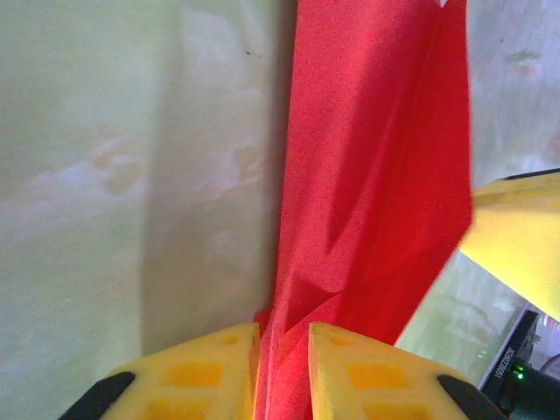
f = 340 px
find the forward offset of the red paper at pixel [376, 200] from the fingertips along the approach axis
Something like 3.9 cm.
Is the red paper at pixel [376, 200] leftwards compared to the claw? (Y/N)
N
